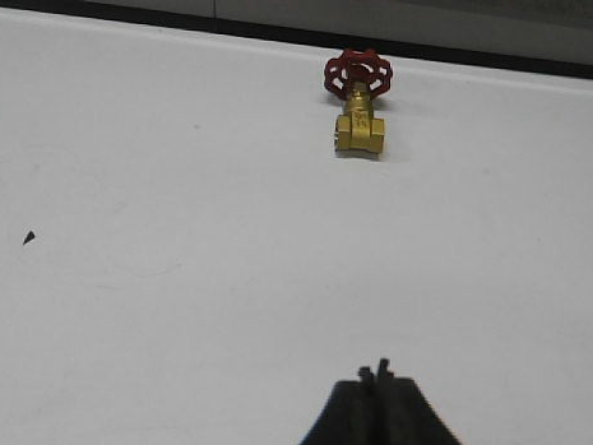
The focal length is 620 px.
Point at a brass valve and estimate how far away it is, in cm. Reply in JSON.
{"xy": [357, 77], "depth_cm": 47.3}
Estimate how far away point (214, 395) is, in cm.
33.0
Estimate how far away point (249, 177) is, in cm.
43.0
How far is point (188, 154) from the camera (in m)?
0.434
